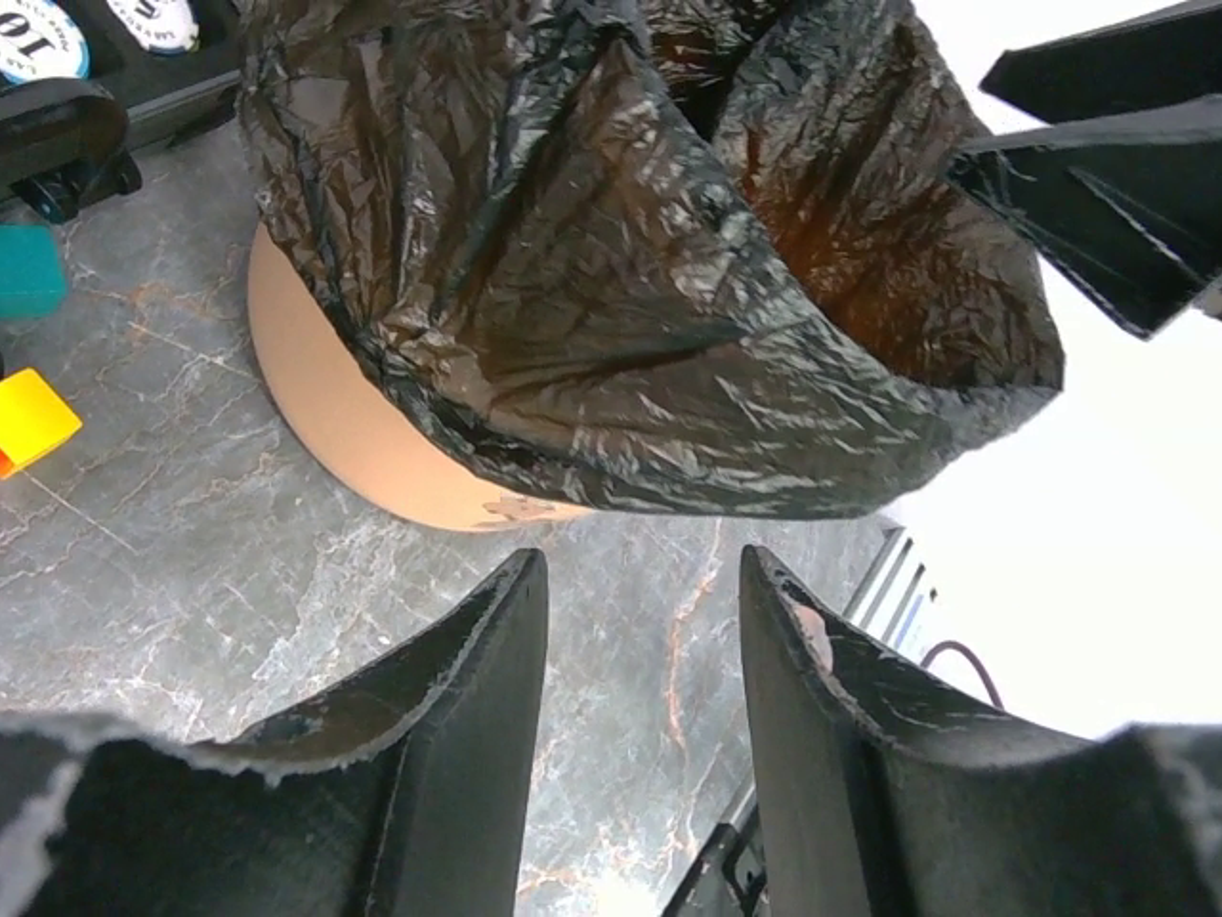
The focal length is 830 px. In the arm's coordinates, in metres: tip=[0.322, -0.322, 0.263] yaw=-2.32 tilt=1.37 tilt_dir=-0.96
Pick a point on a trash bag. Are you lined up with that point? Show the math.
Trash bag: at (690, 314)
Going straight down, the gripper lands at: (174, 694)
Error right in the picture ≈ 0.024 m
Error up in the picture ≈ 0.068 m
Picture right, in the arm's axes = (cos(yaw), sin(yaw)) = (cos(-2.32), sin(-2.32)) = (-0.681, -0.732)
Picture up, in the arm's axes = (-sin(yaw), cos(yaw)) = (0.732, -0.681)
Move = error right × picture right + error up × picture up = 0.024 × (-0.681, -0.732) + 0.068 × (0.732, -0.681) = (0.033, -0.064) m
Target = tip + move = (0.322, -0.322) + (0.033, -0.064) = (0.355, -0.386) m
Distance to move = √(0.033² + (-0.064)²) = 0.072 m
Lined up (within 0.02 m)? 0.072 ≥ 0.02, so no
